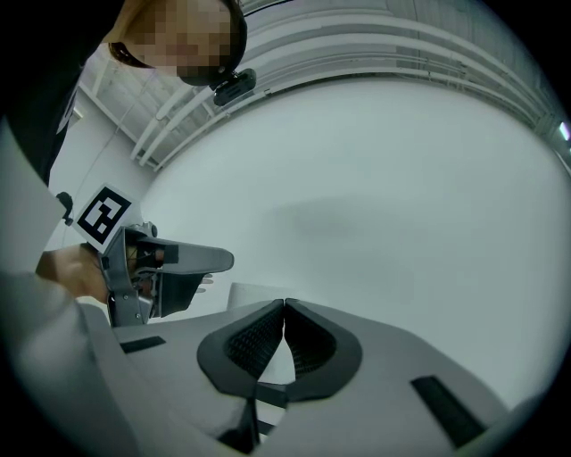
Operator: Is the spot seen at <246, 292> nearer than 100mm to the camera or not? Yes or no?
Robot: no
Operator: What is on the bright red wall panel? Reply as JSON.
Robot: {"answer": null, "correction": "The large panel is not red; it is white and looks blank."}
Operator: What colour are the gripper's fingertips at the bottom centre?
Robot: Black
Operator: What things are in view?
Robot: A person wearing a head-mounted device, a hand-held gripper with a square marker, the camera's own gripper jaws, a large plain pale surface and ceiling beams or pipes.
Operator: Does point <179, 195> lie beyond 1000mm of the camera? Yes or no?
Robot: no
